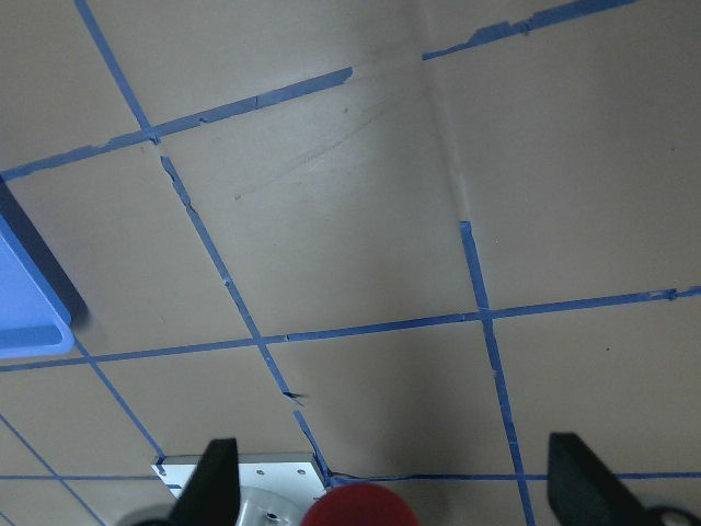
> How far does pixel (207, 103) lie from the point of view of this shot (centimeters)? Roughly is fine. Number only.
41
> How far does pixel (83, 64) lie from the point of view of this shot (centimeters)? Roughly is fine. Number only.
41
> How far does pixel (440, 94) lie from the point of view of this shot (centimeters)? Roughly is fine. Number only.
37
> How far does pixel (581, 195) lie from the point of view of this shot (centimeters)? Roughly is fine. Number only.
39
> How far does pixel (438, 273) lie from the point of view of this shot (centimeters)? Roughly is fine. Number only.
46
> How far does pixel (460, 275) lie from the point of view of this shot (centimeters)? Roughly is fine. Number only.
45
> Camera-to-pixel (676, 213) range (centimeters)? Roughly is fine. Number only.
39
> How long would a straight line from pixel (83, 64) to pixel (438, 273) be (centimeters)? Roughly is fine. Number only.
34
